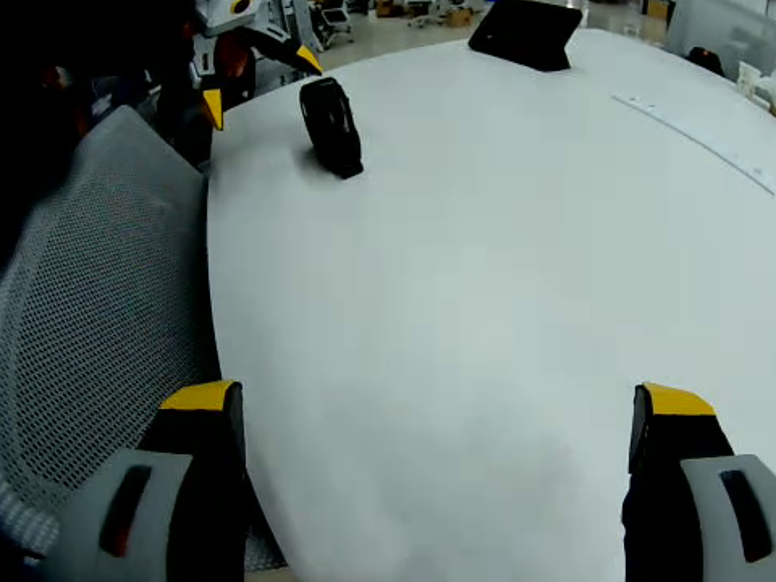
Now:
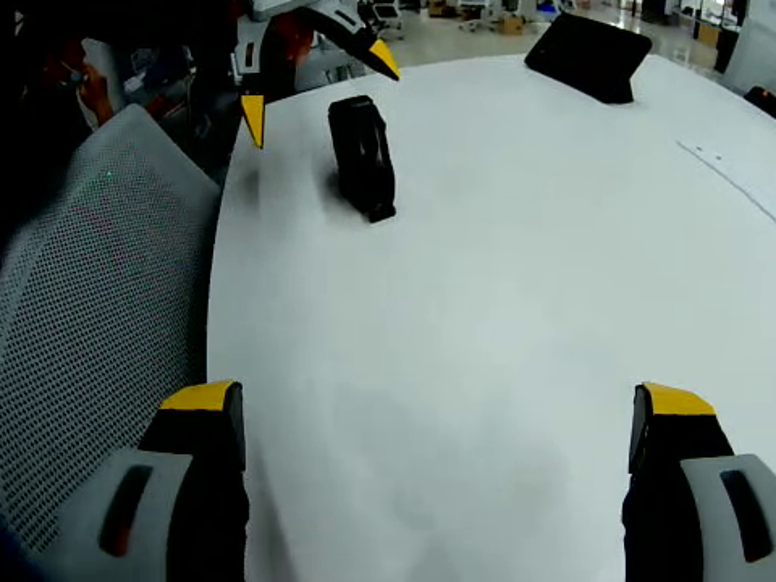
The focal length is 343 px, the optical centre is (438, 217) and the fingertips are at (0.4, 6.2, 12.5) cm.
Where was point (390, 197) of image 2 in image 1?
[358, 157]
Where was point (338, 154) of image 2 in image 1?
[310, 127]
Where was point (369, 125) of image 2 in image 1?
[335, 98]
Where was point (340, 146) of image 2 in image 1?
[311, 118]
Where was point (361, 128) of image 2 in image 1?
[329, 101]
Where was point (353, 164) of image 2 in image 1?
[324, 132]
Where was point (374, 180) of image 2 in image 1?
[343, 144]
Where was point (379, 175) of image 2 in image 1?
[346, 139]
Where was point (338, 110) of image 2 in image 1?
[308, 90]
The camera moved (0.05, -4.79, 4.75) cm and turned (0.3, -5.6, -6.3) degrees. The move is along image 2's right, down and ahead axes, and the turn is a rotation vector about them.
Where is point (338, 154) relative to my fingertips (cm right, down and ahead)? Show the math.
In image 1: (310, 127)
Lens distortion: too large to triangulate
Estimated depth ≈ 28.0 cm
Right of the camera ≈ -8.5 cm
Down from the camera ≈ -5.4 cm
From the fingertips = (right, down, depth) − fingertips = (-8.5, -5.4, 28.0) − (0.4, 6.2, 12.5) = (-8.9, -11.6, 15.5) cm
Between the fingers? no
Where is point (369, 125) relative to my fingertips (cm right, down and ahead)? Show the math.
In image 1: (335, 98)
Lens distortion: too large to triangulate
Estimated depth ≈ 27.1 cm
Right of the camera ≈ -5.6 cm
Down from the camera ≈ -7.6 cm
From the fingertips = (right, down, depth) − fingertips = (-5.6, -7.6, 27.1) − (0.4, 6.2, 12.5) = (-6.0, -13.8, 14.6) cm
Between the fingers? no
